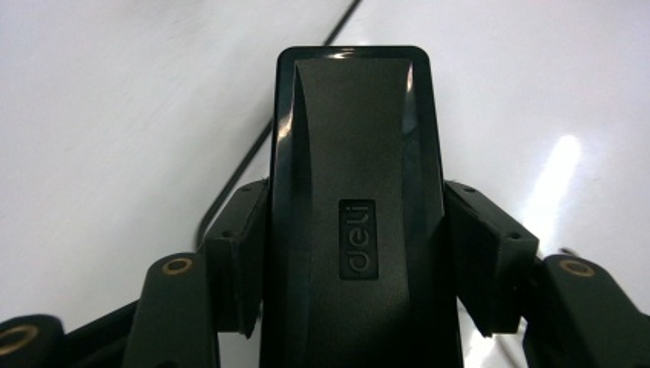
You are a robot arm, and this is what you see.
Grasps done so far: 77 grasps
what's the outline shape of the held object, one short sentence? It's a long rectangle with rounded corners.
distance camera point (x=235, y=46) 15.3 centimeters
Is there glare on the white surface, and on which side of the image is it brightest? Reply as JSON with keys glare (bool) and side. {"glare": true, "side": "right"}
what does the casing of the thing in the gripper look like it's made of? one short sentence It looks like it's made of plastic.
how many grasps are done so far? 77 grasps
